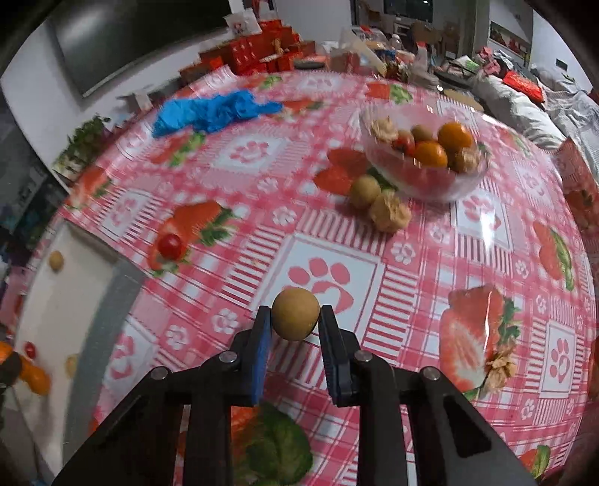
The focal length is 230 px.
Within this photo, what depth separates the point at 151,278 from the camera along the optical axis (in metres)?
0.172

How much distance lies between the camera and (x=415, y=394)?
2.40 inches

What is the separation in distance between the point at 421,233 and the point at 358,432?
0.491ft

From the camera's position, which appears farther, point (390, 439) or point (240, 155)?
point (240, 155)

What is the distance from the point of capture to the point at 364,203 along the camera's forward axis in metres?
0.164

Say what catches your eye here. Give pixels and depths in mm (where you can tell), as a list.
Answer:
- tan round fruit [295,314]: 105 mm
- clear bowl [426,183]
- lumpy fruit [389,211]: 145 mm
- cherry tomato [170,245]: 169 mm

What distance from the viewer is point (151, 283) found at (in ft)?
0.556

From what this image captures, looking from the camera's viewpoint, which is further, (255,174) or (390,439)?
(255,174)

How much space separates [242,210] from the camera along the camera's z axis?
0.194 meters

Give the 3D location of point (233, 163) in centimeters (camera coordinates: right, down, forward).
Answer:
(-6.6, -10.2, 23.2)

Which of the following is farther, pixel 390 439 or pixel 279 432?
pixel 279 432

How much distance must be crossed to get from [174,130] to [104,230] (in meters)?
0.202

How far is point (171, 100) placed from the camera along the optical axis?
30.4 cm

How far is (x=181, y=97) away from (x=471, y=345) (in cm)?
54.9

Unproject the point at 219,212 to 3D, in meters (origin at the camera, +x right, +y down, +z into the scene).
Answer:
(-0.066, -0.039, 0.197)

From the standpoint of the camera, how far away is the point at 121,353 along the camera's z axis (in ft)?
0.458

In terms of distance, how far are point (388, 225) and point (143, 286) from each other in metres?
0.204

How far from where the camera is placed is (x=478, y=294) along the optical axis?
0.425 ft
